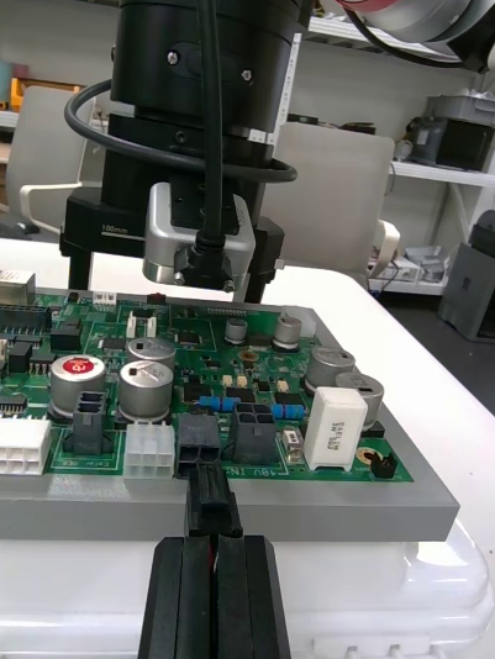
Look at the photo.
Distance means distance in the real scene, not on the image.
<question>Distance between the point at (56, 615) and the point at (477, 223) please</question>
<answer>around 277.6 centimeters</answer>
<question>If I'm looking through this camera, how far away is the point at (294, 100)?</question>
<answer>around 271.5 centimeters</answer>
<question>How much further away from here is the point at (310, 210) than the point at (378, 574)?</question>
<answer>around 157.5 centimeters</answer>
